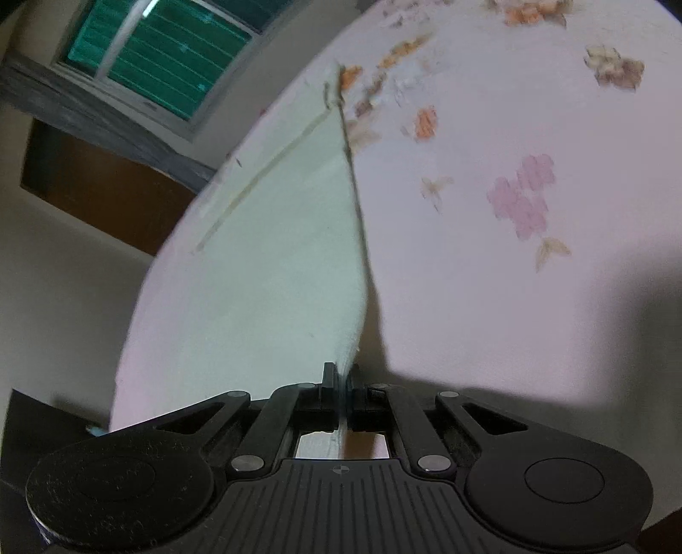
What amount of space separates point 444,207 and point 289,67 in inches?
81.56

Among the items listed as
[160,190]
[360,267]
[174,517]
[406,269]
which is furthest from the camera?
[160,190]

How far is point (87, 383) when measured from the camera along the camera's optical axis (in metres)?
1.668

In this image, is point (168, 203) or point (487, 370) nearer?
point (487, 370)

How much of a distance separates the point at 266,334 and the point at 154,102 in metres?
2.317

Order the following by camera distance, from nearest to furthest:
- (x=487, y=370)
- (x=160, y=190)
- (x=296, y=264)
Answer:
(x=487, y=370), (x=296, y=264), (x=160, y=190)

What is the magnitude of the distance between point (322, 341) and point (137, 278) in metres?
2.908

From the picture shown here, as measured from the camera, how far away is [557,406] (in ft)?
0.295

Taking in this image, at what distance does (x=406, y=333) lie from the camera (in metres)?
0.152

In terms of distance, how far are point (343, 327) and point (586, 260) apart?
130mm

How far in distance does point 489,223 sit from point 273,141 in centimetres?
43.7

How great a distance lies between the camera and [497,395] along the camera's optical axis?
0.358ft

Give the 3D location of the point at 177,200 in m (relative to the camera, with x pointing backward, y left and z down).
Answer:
(-2.205, 1.302, -0.746)

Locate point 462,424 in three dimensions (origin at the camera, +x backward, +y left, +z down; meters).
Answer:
(-0.070, -0.030, 0.032)

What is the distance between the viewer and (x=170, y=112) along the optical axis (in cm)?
171.6

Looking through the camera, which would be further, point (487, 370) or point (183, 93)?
point (183, 93)

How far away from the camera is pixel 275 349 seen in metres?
0.217

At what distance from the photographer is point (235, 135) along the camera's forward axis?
193.6cm

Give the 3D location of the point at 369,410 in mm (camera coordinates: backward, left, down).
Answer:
(-93, -9, 36)

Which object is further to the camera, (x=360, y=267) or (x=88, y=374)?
(x=88, y=374)

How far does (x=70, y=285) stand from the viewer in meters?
1.879

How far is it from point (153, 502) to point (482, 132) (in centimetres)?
21.9

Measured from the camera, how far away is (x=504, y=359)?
11.3cm
